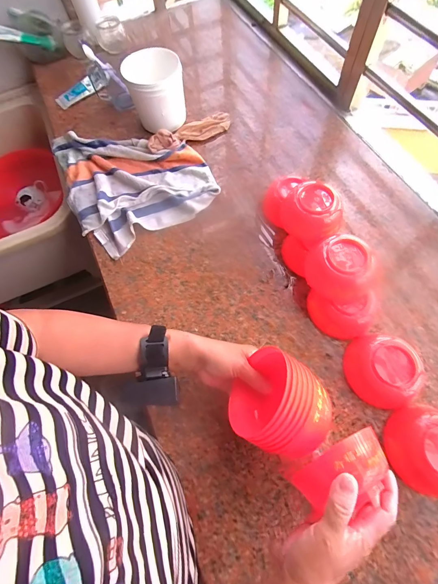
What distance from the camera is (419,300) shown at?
1.630 ft

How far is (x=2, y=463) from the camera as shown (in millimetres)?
189

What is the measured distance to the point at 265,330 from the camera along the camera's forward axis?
497mm

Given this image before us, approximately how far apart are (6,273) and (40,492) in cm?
74.2

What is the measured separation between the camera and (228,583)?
0.389m

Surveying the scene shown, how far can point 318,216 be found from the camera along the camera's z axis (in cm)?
47.8

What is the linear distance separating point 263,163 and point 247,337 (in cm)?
39.1

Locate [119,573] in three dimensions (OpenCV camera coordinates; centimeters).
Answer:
(-6.6, 18.6, 21.3)

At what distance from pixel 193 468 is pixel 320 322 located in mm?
290

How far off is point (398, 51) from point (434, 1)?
8.3 cm

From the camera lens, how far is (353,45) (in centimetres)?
58.2

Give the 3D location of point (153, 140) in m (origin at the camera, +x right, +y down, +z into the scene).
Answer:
(-0.141, -0.331, 0.623)

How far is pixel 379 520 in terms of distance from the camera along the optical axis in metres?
0.317

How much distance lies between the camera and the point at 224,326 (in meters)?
0.503

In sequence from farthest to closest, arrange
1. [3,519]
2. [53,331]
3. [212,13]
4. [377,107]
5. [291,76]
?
[212,13] > [291,76] > [377,107] > [53,331] > [3,519]

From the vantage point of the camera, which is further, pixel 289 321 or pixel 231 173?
pixel 231 173

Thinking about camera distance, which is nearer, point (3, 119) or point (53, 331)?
point (53, 331)

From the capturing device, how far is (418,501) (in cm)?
40.6

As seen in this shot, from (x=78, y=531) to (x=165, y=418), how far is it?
26.3cm

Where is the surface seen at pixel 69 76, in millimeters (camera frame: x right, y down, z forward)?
(-436, -633, 831)

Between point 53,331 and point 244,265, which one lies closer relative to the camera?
point 53,331

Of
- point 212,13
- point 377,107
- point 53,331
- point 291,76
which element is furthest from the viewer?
point 212,13

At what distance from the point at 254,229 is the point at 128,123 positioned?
41.7 centimetres
